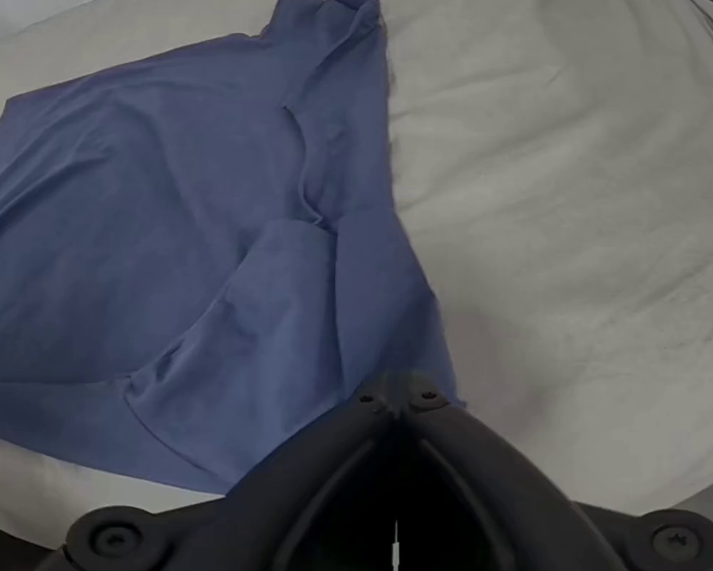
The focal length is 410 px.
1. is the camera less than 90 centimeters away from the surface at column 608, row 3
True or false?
True
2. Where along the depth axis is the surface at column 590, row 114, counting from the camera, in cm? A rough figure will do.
About 30 centimeters from the camera.
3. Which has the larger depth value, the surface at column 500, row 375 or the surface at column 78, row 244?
The surface at column 78, row 244 lies farther out.
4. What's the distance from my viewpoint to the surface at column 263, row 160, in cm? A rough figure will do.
Maybe 32 centimeters.
